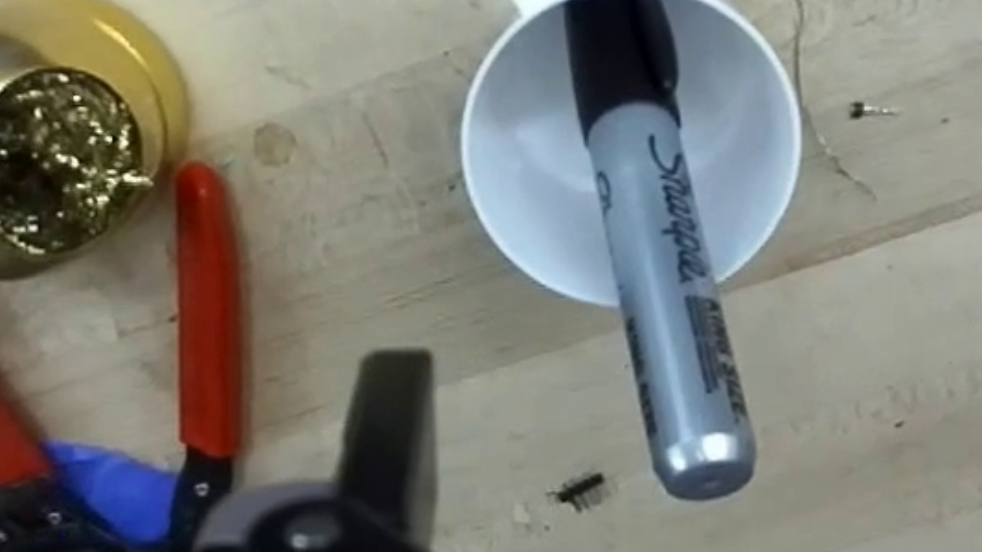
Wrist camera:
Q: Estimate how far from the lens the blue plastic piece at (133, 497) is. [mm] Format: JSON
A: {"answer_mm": 414}
